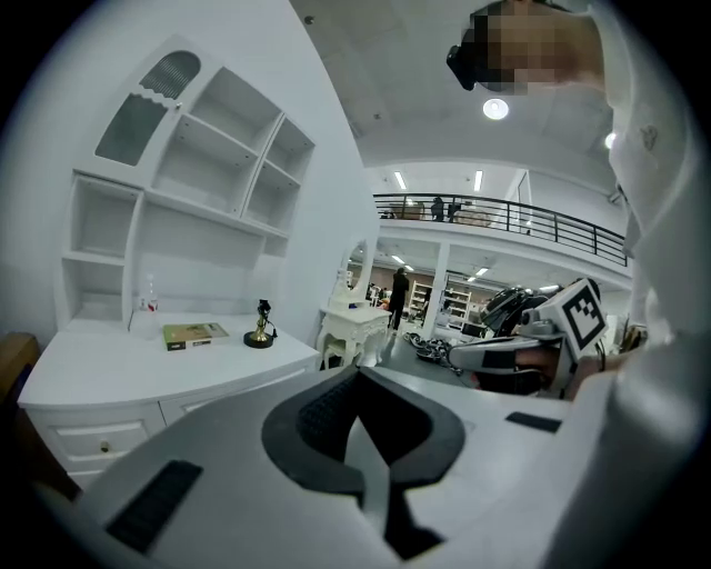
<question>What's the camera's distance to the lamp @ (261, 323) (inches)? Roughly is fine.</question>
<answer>It's about 26 inches away.</answer>
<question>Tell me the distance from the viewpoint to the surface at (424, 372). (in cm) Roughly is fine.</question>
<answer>Its depth is about 238 centimetres.</answer>
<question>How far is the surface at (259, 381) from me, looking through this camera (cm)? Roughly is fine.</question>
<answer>47 centimetres.</answer>
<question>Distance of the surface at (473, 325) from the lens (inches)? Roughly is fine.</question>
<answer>Close to 148 inches.</answer>
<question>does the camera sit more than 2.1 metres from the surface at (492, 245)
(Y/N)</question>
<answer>Y</answer>
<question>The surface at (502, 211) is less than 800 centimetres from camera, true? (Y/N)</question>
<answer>Y</answer>
